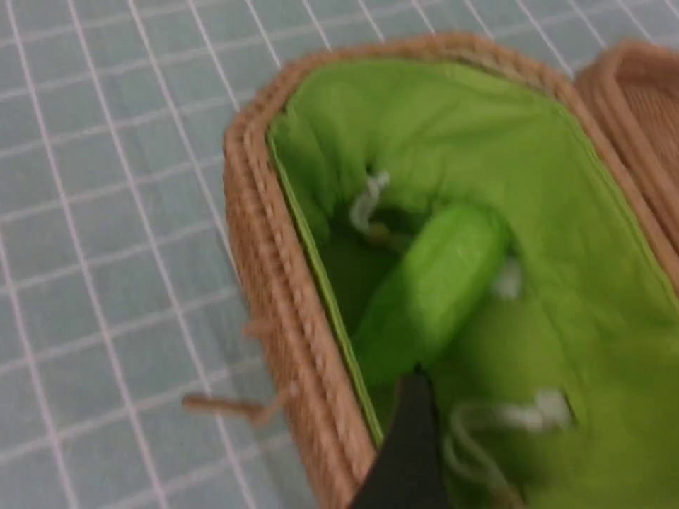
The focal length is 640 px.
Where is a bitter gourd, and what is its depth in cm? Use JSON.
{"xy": [436, 290], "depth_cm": 33.4}
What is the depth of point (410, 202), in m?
0.388
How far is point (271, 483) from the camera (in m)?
0.339
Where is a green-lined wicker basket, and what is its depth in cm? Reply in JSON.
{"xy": [267, 233], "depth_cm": 26.1}
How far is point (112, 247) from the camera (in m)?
0.387
